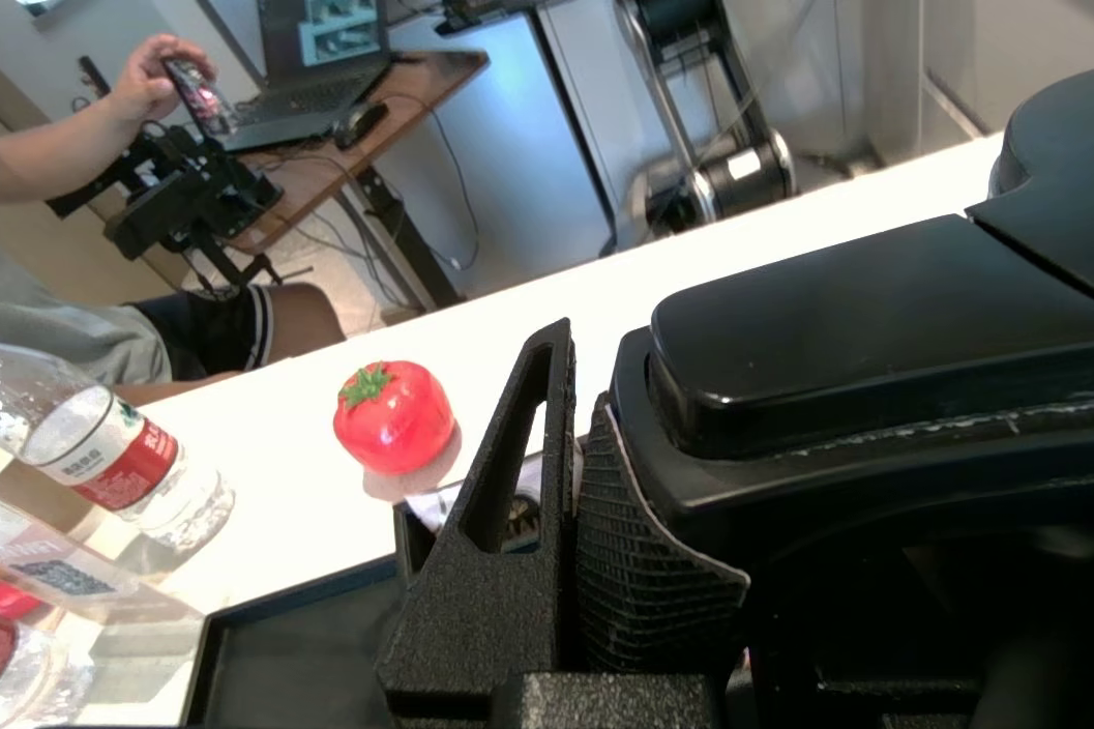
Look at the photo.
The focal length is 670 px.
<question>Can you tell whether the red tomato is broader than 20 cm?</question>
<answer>nope</answer>
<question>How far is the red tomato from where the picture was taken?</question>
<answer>Maybe 43.0 cm.</answer>
